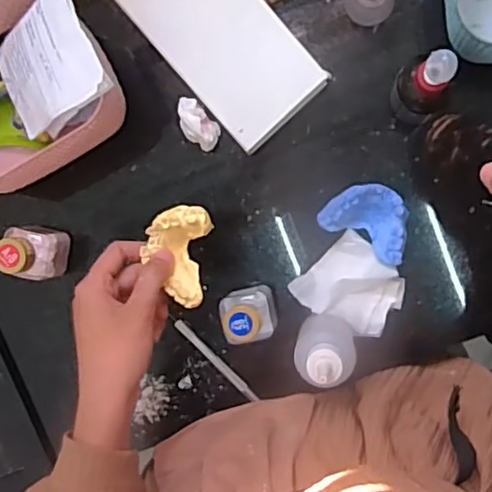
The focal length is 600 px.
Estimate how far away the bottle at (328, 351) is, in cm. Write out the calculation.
Edge pixels: (324, 313), (324, 389)
Real size ≈ 5.9 cm
Size in the image = 389 - 313 = 76 px
Depth = focal length · real size / size in the image = 600 · 5.9 / 76 = 46.6 cm
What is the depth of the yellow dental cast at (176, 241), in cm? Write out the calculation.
Edge pixels: (198, 205), (183, 307)
Real size ≈ 7.7 cm
Size in the image = √((198 - 183)² + (307 - 205)²) = 103 px
Depth = focal length · real size / size in the image = 600 · 7.7 / 103 = 44.9 cm
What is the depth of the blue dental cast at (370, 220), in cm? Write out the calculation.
Edge pixels: (318, 213), (402, 262)
Real size ≈ 8.2 cm
Size in the image = √((402 - 318)² + (262 - 213)²) = 97 px
Depth = focal length · real size / size in the image = 600 · 8.2 / 97 = 50.7 cm
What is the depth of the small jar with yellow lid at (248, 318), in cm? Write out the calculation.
Edge pixels: (220, 321), (276, 310)
Real size ≈ 4.8 cm
Size in the image = √((276 - 220)² + (321 - 310)²) = 57 px
Depth = focal length · real size / size in the image = 600 · 4.8 / 57 = 50.5 cm
